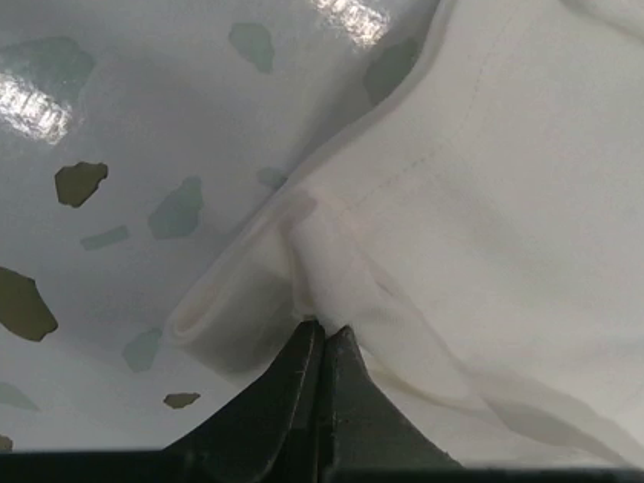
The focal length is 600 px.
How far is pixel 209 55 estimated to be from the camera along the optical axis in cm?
12.5

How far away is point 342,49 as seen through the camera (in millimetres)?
129

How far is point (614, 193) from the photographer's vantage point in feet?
0.514

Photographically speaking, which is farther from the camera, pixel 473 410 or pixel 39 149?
pixel 473 410

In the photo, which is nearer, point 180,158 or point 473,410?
point 180,158

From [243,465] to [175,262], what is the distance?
3.19 inches

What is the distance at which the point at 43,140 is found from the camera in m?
0.126

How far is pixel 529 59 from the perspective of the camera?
0.138 meters

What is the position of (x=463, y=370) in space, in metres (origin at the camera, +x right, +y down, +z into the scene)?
(0.041, 0.037, 0.171)

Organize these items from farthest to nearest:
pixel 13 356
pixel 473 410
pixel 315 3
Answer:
pixel 473 410 → pixel 13 356 → pixel 315 3

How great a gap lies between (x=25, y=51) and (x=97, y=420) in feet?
0.300

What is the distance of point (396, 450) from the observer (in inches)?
2.97

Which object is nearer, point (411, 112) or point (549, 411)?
point (411, 112)

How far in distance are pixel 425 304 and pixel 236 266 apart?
0.051 m

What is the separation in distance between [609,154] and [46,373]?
0.500ft

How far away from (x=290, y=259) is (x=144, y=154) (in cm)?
4.1

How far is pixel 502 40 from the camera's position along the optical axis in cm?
13.5

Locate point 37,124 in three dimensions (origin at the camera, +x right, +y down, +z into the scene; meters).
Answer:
(-0.058, -0.024, 0.125)

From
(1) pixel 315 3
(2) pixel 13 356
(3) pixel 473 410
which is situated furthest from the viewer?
(3) pixel 473 410

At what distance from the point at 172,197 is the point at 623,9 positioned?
0.372ft

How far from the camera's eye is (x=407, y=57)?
0.435 feet

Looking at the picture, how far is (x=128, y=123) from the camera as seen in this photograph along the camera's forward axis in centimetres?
12.8

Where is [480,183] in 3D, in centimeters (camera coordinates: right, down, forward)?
(4.0, -1.5, 14.7)
